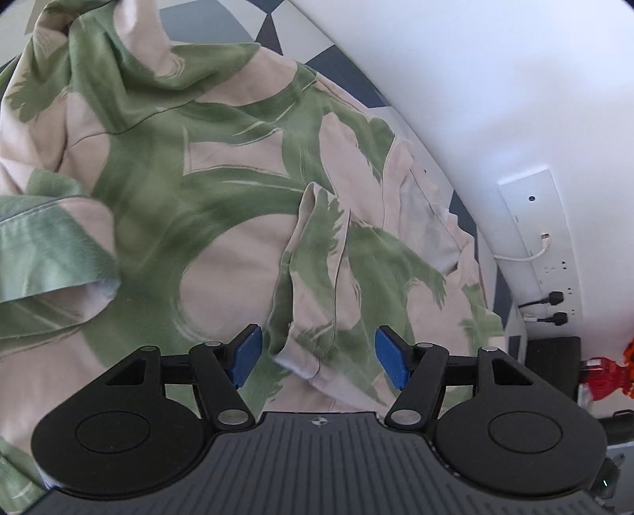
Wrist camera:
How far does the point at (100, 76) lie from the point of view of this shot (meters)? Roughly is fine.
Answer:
roughly 0.12 meters
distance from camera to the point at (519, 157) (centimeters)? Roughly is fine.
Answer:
roughly 33 centimeters
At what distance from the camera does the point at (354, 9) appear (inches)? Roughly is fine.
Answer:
roughly 11 inches
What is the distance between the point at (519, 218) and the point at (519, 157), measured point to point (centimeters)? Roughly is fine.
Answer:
roughly 11 centimeters
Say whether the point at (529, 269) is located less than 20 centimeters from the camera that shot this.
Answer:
no
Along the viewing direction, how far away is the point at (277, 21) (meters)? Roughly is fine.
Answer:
roughly 0.25 meters
